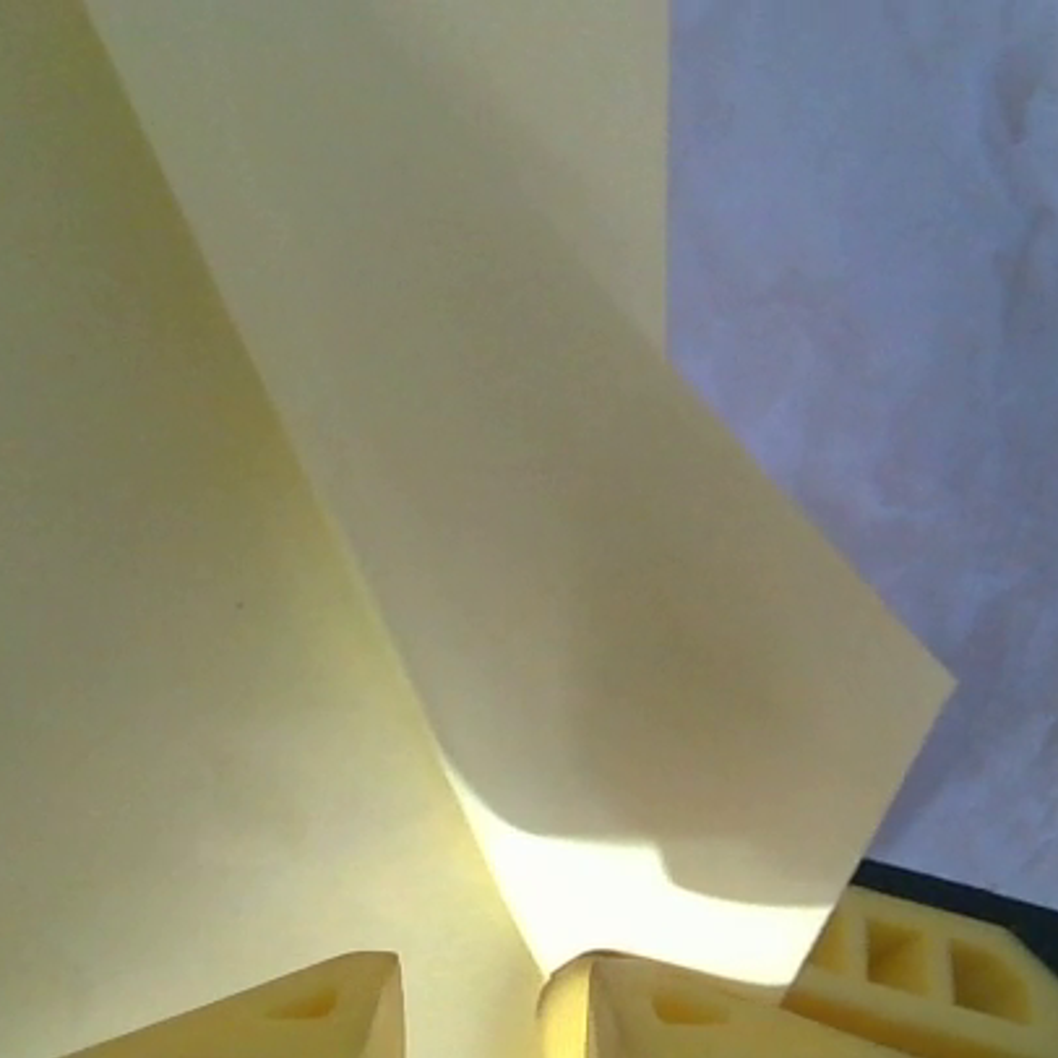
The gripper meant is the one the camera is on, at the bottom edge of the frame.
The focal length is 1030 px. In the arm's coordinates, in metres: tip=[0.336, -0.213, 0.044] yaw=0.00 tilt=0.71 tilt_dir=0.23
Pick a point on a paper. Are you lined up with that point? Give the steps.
Paper: pixel (97, 736)
Where the gripper would land if lowered straight down: (329, 877)
Gap right in the picture ≈ -0.023 m
Gap up in the picture ≈ 0.023 m
Picture right, in the arm's axes = (cos(yaw), sin(yaw)) = (cos(0.00), sin(0.00)) = (1.000, 0.000)
Picture up, in the arm's axes = (-sin(yaw), cos(yaw)) = (0.000, 1.000)
Move = gap right × picture right + gap up × picture up = -0.023 × (1.000, 0.000) + 0.023 × (0.000, 1.000) = (-0.023, 0.023) m
Target = tip + move = (0.336, -0.213) + (-0.023, 0.023) = (0.313, -0.190) m
Distance to move = √((-0.023)² + 0.023²) = 0.033 m
Lined up (within 0.02 m)? 0.033 ≥ 0.02, so no
